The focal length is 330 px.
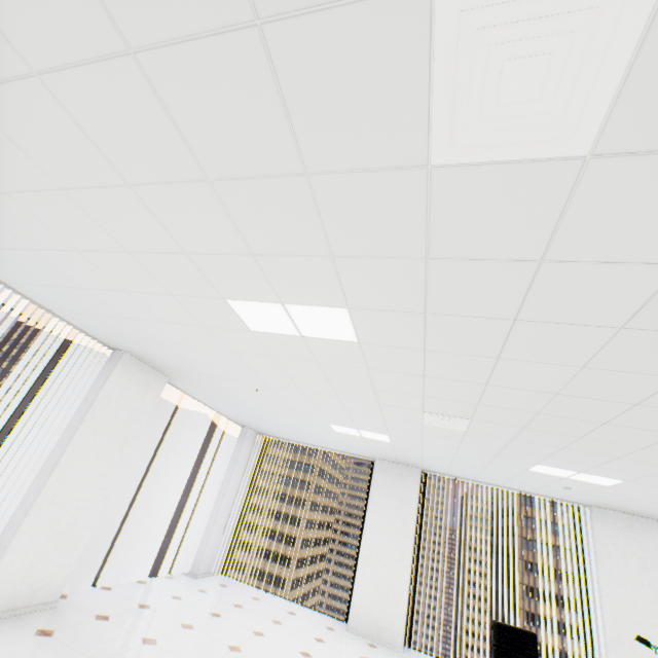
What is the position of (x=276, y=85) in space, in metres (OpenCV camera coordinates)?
(-0.18, -0.83, 1.12)

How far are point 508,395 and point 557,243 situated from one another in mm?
1787

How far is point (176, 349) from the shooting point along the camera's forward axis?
3932mm

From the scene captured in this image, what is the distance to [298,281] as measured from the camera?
2090 millimetres

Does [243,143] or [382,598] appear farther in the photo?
[382,598]

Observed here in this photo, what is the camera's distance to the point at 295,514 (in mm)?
68062

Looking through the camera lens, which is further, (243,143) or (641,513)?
(641,513)

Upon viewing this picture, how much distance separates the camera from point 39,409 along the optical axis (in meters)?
4.38

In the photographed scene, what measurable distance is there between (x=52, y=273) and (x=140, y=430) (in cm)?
287

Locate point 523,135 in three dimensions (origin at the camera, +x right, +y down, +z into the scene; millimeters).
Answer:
(630, -626, 1063)

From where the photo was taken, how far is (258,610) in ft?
18.8

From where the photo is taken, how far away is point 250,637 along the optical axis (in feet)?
15.1

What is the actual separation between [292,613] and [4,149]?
25.0 feet

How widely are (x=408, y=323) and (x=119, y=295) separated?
255 centimetres

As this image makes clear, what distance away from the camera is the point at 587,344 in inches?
76.4

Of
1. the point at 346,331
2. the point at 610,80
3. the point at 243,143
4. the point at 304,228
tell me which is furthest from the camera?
the point at 346,331

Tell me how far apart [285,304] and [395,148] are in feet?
4.58

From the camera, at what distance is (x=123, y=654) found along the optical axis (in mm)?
3439

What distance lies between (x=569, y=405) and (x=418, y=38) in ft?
9.37

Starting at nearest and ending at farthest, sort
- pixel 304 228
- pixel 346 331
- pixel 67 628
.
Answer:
pixel 304 228, pixel 346 331, pixel 67 628

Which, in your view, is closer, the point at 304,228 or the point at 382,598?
the point at 304,228

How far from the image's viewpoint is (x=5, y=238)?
254cm

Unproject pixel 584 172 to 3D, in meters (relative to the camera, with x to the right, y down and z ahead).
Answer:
(0.87, -0.53, 1.12)
